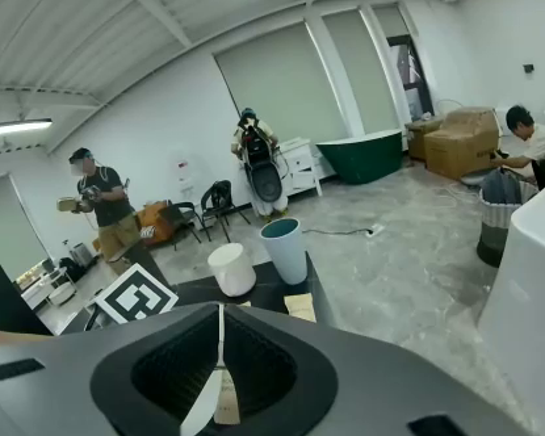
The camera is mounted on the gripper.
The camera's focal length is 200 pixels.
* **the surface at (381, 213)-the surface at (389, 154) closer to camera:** surface at (381, 213)
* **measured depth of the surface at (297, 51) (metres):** 2.58
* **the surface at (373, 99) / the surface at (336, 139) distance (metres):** 0.91
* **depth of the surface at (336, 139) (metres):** 3.10
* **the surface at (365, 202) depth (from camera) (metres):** 2.22
